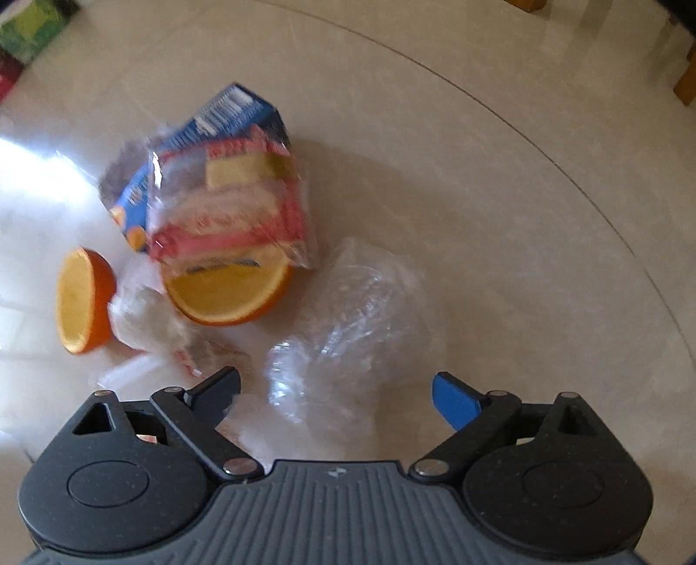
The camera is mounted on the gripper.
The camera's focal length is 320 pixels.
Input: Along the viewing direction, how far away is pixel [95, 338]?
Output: 7.1 in
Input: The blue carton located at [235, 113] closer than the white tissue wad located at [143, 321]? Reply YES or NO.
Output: NO
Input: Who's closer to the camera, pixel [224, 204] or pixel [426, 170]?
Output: Pixel [224, 204]
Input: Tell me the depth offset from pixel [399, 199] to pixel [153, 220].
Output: -2.1 in
